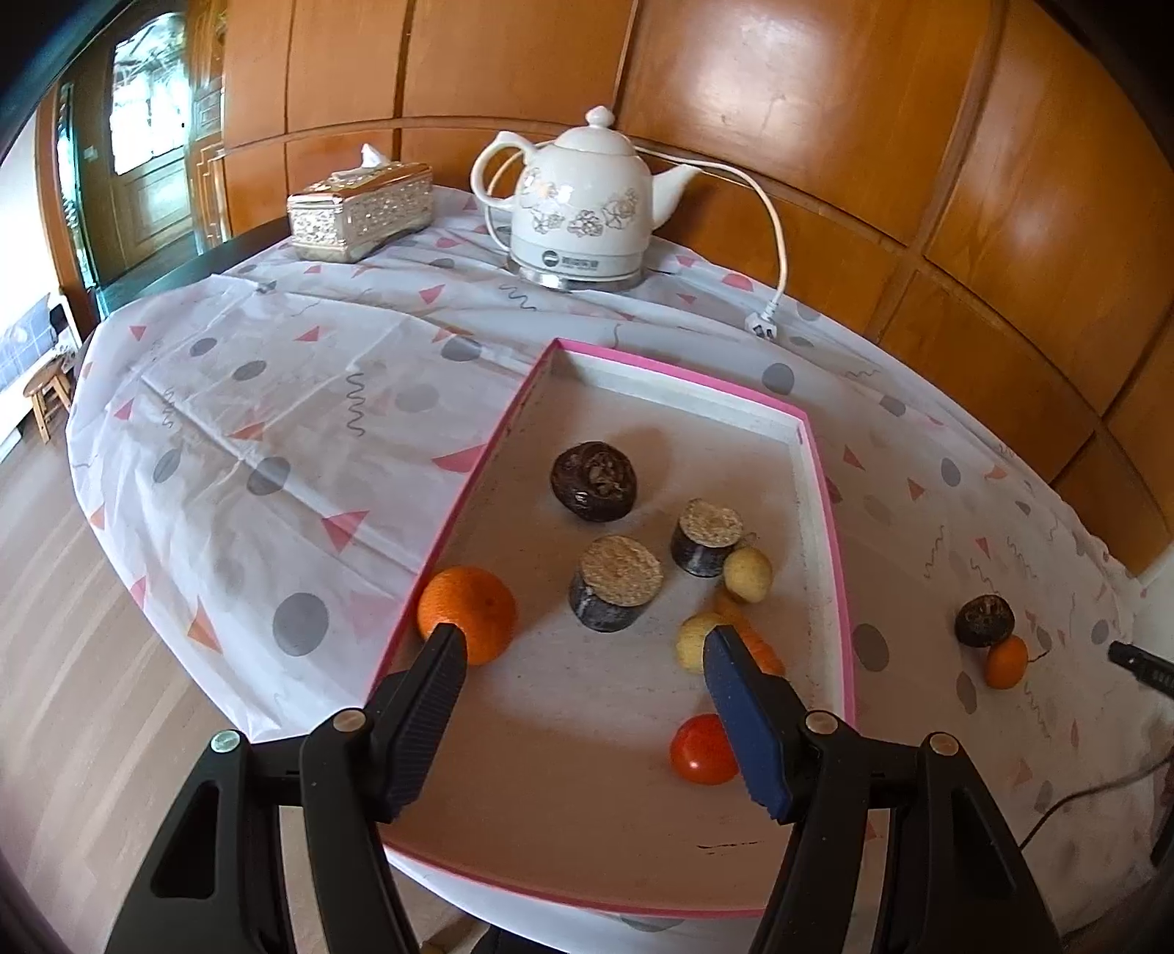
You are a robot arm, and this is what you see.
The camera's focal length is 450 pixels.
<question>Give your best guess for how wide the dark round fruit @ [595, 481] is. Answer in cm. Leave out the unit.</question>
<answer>4.2</answer>
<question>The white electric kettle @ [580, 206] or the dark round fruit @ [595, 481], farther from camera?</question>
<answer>white electric kettle</answer>
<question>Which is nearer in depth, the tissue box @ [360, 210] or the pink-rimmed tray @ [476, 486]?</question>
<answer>pink-rimmed tray</answer>
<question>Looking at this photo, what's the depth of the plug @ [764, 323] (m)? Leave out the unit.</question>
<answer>0.388</answer>
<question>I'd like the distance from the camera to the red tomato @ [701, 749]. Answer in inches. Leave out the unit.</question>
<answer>5.7</answer>
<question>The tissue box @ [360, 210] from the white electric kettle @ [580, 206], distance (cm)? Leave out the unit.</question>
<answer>26.0</answer>
